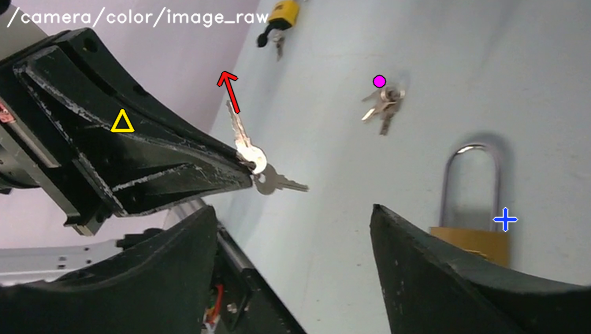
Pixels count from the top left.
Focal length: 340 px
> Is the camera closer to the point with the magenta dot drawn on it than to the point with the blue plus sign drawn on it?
no
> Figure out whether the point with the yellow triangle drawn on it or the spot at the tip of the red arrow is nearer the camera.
the point with the yellow triangle drawn on it
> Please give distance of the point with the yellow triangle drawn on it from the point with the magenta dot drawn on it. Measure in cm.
27.6 centimetres
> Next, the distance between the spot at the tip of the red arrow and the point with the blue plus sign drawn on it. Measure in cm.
64.5 centimetres
